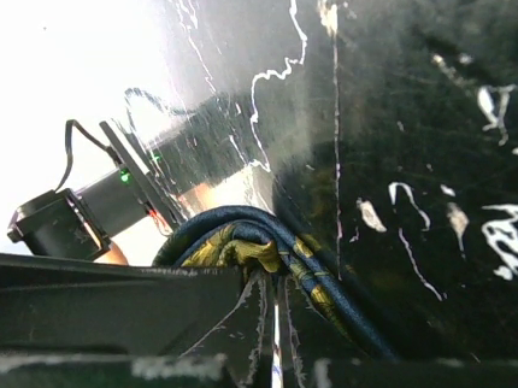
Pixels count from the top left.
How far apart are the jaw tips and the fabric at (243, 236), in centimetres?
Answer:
1.8
